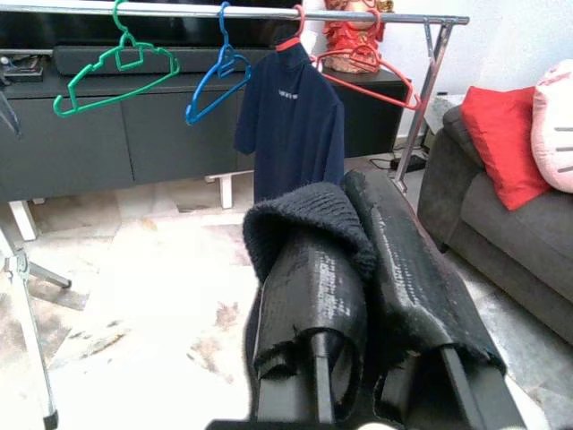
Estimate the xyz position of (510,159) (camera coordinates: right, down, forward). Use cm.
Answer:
(63.6, -14.7, 103.8)

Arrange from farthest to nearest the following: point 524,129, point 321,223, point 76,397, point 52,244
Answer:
point 52,244 → point 524,129 → point 76,397 → point 321,223

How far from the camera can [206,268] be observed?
1.251 meters

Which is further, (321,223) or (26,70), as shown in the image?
(26,70)

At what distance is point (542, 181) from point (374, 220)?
1174 millimetres

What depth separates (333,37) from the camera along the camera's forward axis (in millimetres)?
1559

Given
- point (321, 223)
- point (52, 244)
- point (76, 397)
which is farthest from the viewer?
point (52, 244)

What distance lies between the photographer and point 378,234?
6.5 centimetres

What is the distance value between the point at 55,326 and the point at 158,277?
306 mm

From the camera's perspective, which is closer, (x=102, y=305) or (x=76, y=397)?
(x=76, y=397)

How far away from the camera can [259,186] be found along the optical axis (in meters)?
1.049

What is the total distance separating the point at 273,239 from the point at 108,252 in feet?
4.454

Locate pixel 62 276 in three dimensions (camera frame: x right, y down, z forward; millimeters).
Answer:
(-700, 204, 1123)

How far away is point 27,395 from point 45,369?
9.0cm

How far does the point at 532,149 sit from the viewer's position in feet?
3.286

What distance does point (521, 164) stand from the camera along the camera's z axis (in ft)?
3.369

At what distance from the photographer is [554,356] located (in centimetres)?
112.0

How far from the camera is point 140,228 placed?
1397mm

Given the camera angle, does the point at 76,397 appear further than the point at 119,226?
No

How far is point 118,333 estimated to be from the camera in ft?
3.287

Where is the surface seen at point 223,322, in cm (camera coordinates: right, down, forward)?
(-19.0, 32.8, 107.2)

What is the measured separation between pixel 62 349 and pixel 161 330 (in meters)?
0.248

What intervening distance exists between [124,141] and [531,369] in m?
1.414
